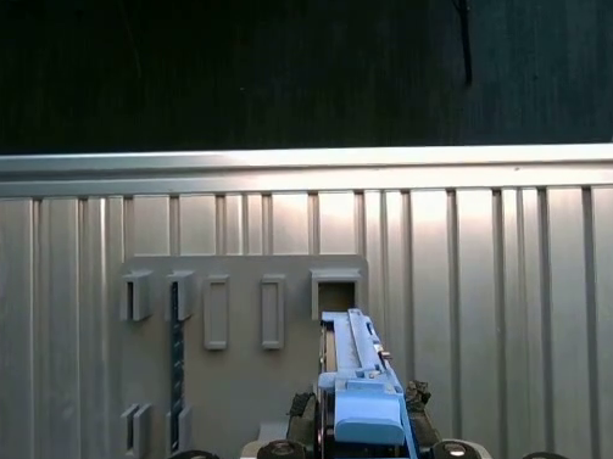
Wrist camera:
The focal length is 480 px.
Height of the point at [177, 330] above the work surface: 2.5 centimetres
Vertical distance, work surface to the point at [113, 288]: 0.0 centimetres
